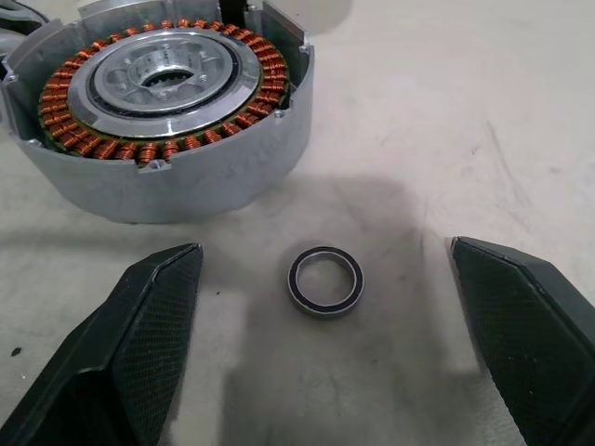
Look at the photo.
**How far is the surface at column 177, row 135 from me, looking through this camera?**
~10.4 cm

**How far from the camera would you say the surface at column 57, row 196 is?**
~12.0 cm

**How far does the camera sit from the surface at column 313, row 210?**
~11.6 cm

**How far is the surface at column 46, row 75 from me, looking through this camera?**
~12.4 cm

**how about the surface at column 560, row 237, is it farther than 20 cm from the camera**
No

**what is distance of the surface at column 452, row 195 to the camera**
~11.9 cm

